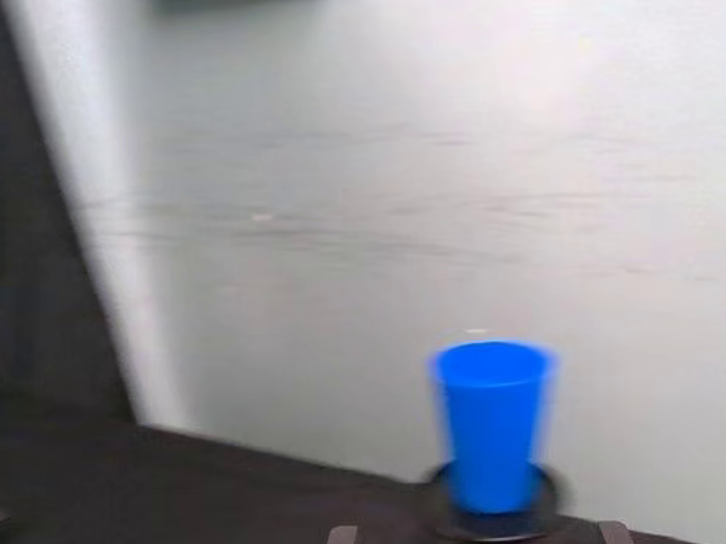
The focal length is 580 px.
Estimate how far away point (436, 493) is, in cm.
33.9
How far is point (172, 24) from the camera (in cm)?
77.1
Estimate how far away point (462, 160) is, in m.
0.693
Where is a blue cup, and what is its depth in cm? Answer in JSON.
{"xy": [493, 473], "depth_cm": 30.5}
